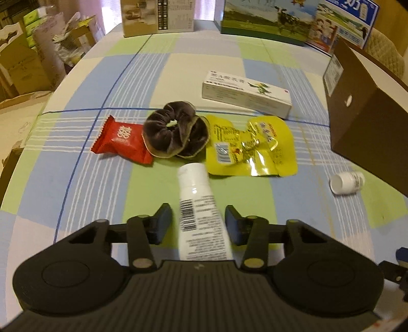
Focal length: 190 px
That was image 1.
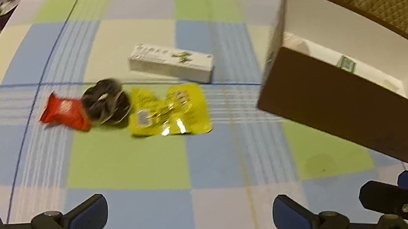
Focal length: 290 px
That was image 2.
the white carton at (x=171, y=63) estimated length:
128 millimeters.
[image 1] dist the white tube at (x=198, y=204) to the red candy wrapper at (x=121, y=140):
106 millimeters.
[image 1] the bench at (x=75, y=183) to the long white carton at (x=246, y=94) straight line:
237 millimeters.
